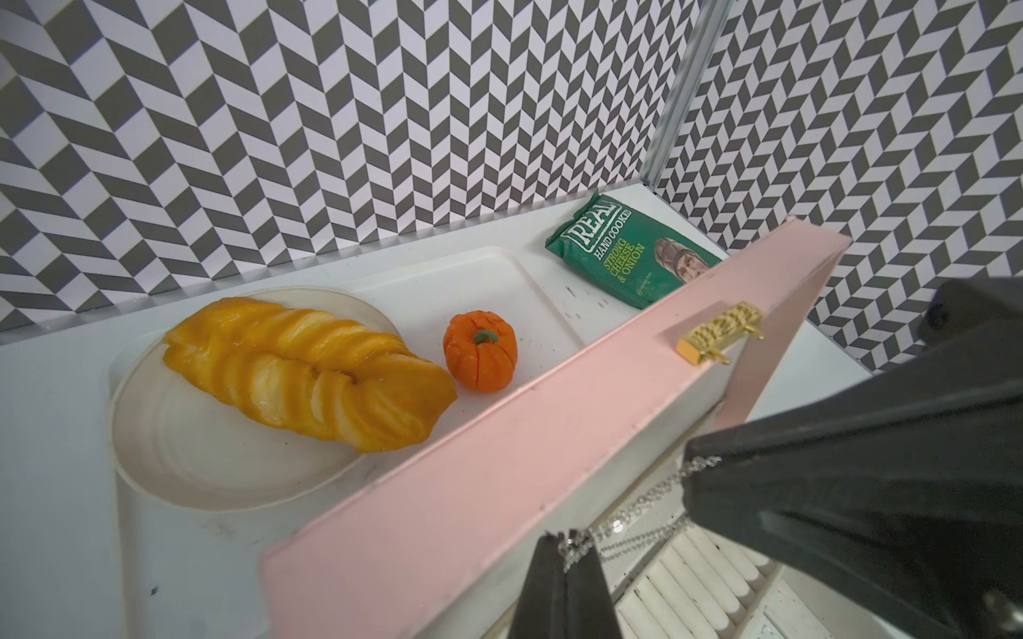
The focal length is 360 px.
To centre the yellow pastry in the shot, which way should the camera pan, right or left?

Left

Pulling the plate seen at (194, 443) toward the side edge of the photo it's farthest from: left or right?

Right

